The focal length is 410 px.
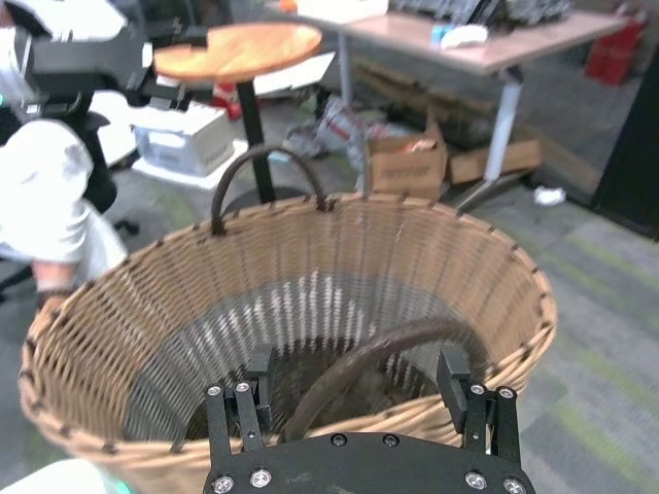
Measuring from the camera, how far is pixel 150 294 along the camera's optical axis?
44.5cm

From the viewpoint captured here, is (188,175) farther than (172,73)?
Yes

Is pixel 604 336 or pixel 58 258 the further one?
pixel 604 336

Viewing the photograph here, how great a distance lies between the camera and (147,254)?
0.439 meters

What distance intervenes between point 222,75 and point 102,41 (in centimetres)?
88.2

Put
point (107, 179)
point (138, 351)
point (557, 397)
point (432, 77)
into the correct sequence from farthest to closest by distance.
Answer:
point (432, 77) → point (107, 179) → point (557, 397) → point (138, 351)

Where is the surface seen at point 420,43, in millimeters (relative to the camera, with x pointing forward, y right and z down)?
(1264, 285, -644)

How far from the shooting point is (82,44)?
0.360 metres

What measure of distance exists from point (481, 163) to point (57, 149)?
4.847 feet

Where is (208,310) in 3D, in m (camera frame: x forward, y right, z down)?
(0.491, -0.146, 0.074)

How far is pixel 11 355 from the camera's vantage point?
1.383 m

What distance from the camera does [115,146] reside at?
2.267 metres

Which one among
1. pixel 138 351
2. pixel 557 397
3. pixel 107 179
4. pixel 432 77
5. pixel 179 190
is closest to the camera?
pixel 138 351

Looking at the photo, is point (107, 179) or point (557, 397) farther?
point (107, 179)

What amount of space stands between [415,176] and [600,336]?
815 mm

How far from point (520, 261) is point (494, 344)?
8.8 centimetres

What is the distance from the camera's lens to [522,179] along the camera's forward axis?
6.181ft

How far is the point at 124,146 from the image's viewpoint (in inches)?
89.79

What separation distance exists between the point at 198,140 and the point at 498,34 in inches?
54.80

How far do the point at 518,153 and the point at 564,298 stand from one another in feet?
2.097

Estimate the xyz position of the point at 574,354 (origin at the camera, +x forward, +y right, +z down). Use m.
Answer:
(1.219, 0.740, 0.319)

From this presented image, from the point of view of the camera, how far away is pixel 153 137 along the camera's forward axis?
6.787ft

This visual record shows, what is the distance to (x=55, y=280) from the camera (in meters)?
0.980
